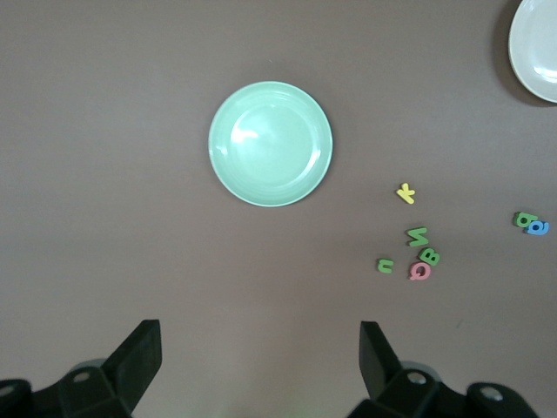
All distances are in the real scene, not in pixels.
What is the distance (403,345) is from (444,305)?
106 mm

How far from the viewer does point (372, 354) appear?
0.423ft

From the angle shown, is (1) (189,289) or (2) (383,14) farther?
(1) (189,289)

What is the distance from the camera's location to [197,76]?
0.56 metres

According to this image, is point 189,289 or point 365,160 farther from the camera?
point 189,289

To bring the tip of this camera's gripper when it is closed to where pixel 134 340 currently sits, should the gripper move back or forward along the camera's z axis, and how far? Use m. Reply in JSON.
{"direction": "back", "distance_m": 0.035}

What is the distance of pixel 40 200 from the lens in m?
0.60

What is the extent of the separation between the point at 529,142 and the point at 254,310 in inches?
21.80

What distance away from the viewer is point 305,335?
632 millimetres

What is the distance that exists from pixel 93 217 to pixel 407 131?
1.869 ft

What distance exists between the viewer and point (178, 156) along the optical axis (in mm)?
580

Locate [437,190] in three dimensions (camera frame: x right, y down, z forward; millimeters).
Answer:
(266, -38, 574)

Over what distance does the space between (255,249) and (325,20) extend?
15.58 inches

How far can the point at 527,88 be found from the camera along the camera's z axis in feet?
1.72

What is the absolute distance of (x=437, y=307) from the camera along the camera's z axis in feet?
2.01

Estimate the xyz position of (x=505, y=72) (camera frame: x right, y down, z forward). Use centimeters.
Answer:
(35.9, -22.5, 53.7)

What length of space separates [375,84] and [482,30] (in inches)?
7.19

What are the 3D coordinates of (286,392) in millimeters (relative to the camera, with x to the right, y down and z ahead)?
(11, 351, 655)

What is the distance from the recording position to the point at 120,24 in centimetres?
54.6

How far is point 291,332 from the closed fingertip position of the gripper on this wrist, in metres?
0.49

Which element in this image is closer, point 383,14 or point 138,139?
point 383,14

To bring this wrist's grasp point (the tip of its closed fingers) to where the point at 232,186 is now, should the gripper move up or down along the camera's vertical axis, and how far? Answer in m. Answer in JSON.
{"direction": "up", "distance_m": 0.105}

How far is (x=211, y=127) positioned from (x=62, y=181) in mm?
294

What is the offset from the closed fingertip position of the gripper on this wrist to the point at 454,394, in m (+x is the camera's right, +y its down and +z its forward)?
(0.065, -0.005, -0.059)

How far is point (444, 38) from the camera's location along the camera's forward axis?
1.742 ft
